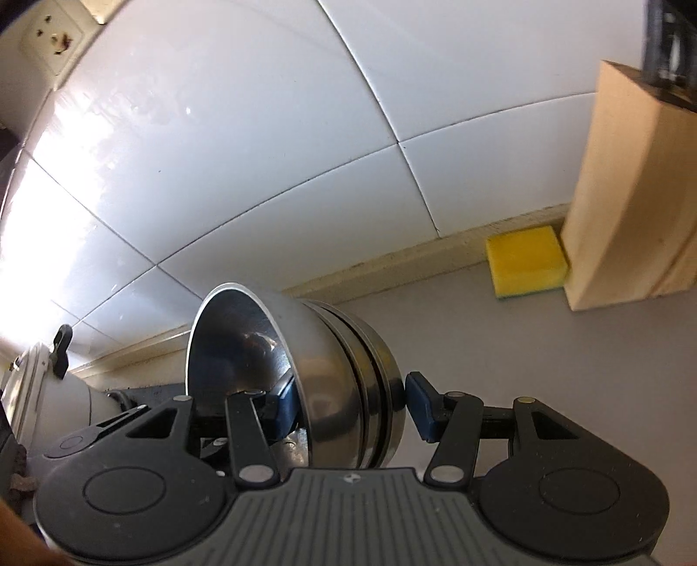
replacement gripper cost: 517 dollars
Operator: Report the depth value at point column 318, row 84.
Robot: The depth at point column 318, row 84 is 17.6 centimetres.
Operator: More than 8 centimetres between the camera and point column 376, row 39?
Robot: Yes.
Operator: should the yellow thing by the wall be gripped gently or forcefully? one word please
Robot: gently
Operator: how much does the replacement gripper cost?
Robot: 517 dollars
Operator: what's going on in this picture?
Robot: a black gripper with blue-tipped fingers is around some nested metal bowls on a counter, with a yellow sponge-like block and a wooden block near a white tiled wall.
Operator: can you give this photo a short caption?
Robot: a robot gripper holds shiny metal bowls over a kitchen counter.
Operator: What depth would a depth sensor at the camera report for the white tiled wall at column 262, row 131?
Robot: From the lens, the white tiled wall at column 262, row 131 is about 20.0 centimetres away.
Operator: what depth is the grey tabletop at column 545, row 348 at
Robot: The camera is separated from the grey tabletop at column 545, row 348 by 25.6 centimetres.
